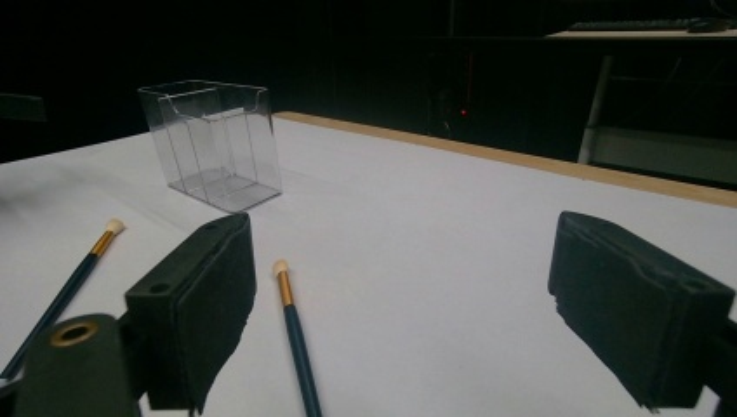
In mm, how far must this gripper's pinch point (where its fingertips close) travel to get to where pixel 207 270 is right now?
57

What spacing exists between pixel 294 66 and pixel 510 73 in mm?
992

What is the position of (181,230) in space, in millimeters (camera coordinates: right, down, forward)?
(-159, 19, 321)

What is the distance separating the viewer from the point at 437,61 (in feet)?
5.927

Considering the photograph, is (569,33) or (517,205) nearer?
(517,205)

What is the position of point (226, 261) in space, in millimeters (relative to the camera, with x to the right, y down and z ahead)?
(-30, 11, 80)

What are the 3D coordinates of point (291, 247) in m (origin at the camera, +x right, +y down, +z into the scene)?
(-0.059, 0.030, 0.291)

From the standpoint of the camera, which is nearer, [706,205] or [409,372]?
[409,372]

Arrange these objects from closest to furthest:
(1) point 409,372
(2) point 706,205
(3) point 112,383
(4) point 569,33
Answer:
(3) point 112,383 → (1) point 409,372 → (2) point 706,205 → (4) point 569,33

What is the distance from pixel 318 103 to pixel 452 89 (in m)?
0.814

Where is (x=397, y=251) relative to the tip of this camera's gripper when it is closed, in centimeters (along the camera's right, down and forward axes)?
(1.3, 2.5, 16.8)

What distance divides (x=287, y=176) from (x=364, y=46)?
111.7cm

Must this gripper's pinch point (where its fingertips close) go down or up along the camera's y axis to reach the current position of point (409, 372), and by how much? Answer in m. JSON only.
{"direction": "down", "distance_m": 0.074}

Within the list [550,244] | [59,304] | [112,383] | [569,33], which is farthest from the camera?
[569,33]

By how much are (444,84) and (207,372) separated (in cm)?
204.7

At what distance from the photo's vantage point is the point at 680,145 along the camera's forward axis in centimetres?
128.5

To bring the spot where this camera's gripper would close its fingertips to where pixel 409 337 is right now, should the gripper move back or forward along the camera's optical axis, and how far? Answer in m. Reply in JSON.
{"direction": "forward", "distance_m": 0.092}

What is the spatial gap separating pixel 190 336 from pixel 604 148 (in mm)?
1717

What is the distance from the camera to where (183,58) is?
108.5 cm

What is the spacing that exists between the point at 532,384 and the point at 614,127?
157.6 centimetres

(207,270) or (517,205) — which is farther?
(517,205)

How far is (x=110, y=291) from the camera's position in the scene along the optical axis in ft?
0.816

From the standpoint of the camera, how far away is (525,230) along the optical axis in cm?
30.0

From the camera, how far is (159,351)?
0.063 m

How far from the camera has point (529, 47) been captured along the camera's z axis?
3.324 feet

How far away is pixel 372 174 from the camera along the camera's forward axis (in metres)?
0.415

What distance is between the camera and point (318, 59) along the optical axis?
152.3 cm
